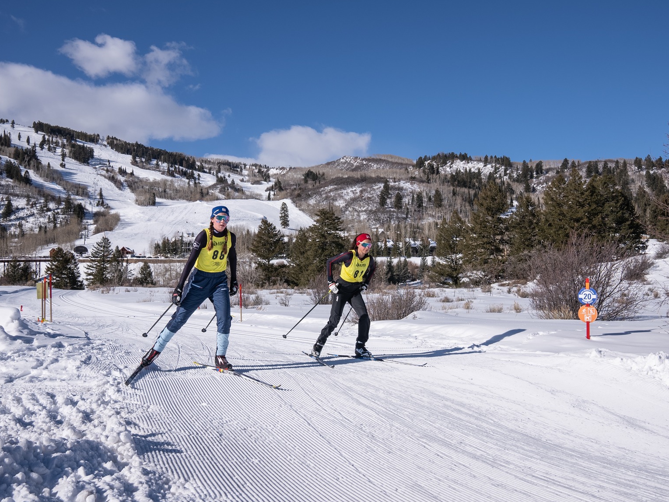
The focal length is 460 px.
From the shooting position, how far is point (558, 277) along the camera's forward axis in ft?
42.7

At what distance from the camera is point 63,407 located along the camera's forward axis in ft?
14.2

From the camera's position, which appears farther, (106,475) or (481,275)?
(481,275)

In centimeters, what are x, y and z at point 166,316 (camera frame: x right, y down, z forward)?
(-541, 212, 1520)

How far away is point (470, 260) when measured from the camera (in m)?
42.1

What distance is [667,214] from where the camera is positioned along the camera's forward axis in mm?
8382

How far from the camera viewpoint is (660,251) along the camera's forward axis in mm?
10886

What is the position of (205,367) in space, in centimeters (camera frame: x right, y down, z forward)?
(-194, 176, 704)

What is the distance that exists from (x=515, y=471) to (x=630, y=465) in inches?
39.4

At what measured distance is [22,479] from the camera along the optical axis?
8.83ft

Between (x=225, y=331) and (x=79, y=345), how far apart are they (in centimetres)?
356

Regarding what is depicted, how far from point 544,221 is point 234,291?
39.4 meters

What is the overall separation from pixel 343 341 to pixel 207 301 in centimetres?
1518

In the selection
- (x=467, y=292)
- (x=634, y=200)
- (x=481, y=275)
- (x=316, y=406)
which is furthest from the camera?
(x=634, y=200)

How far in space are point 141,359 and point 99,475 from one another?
4528 mm

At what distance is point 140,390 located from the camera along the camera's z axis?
545cm

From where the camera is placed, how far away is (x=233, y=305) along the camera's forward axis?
21821mm

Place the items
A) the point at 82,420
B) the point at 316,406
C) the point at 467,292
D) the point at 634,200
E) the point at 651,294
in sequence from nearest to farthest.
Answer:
the point at 82,420, the point at 316,406, the point at 651,294, the point at 467,292, the point at 634,200

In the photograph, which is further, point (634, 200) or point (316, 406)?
point (634, 200)

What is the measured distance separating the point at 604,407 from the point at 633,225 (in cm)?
3931

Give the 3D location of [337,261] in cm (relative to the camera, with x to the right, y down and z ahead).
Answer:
(6, 18, 796)

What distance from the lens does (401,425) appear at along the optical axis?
4.42 metres

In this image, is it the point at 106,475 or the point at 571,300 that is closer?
the point at 106,475
